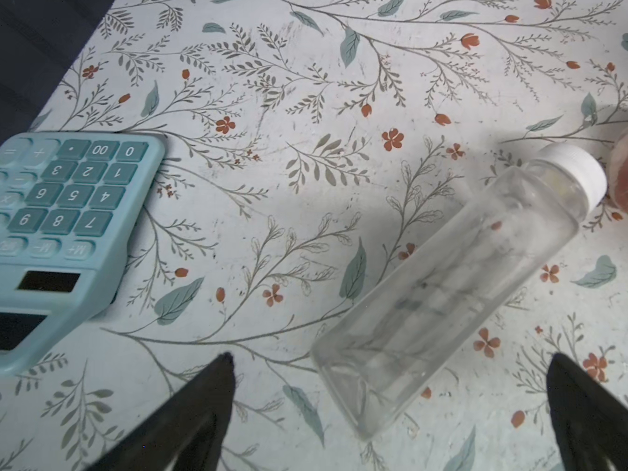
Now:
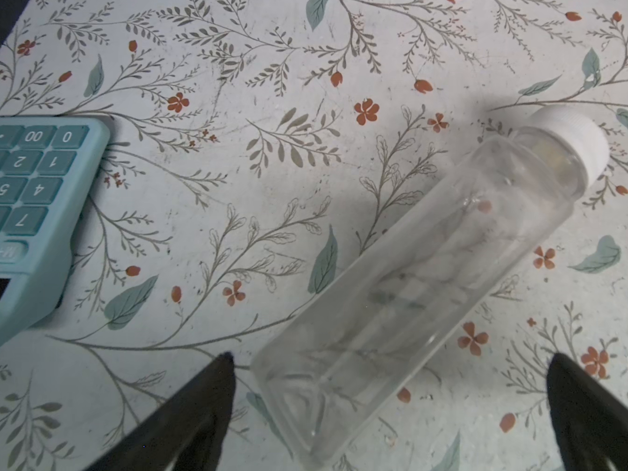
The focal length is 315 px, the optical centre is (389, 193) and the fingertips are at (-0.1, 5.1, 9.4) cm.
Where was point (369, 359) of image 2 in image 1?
[397, 358]
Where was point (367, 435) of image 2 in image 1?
[392, 427]
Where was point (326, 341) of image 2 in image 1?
[364, 339]
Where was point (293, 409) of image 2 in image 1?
[343, 391]
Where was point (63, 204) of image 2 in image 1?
[126, 210]
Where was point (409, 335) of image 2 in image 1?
[431, 338]
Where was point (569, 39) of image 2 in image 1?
[570, 84]
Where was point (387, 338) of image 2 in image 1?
[413, 340]
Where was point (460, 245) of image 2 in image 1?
[475, 260]
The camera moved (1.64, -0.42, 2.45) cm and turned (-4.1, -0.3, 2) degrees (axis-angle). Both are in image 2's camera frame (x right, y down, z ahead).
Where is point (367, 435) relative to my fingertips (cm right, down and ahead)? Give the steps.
Same point in image 1: (392, 427)
Lens distortion: small
With the camera's turn undone = (392, 427) rotated by (4.1, 0.3, -2) degrees = (401, 394)
Parallax in y = 394 - 435 = -41 px
Pixels from centre = 394 - 193 = 201 px
Depth = (focal length * move down - pixels from centre * move ahead) / parallax = (315 * (-0.42) - 201 * 2.45) / (-41) = (-132.3 - 492.45) / (-41) = -624.75 / (-41) = 15.2 cm
Right of the camera ~ -1.0 cm
Down from the camera ~ 10.9 cm
Offset = (right, down, depth) - fingertips = (-1.0, 10.9, 15.2) - (-0.1, 5.1, 9.4) = (-0.9, 5.8, 5.8) cm
Is that point where the fingertips would close? no
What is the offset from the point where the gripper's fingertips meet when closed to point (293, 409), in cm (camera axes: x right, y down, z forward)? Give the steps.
Same point in image 1: (343, 391)
Lens distortion: small
With the camera's turn undone = (343, 391) rotated by (4.1, 0.3, -2) degrees = (353, 362)
Parallax in x = 353 - 293 = 60 px
Pixels from centre = 353 - 389 = -36 px
Depth = (focal length * move right - pixels from centre * move ahead) / parallax = (315 * 1.64 - (-36) * 2.45) / 60 = (516.6 - (-88.2)) / 60 = 604.8 / 60 = 10.1 cm
Right of the camera ~ -3.1 cm
Down from the camera ~ 6.5 cm
Offset = (right, down, depth) - fingertips = (-3.1, 6.5, 10.1) - (-0.1, 5.1, 9.4) = (-3.0, 1.4, 0.7) cm
Is that point where the fingertips would close? maybe
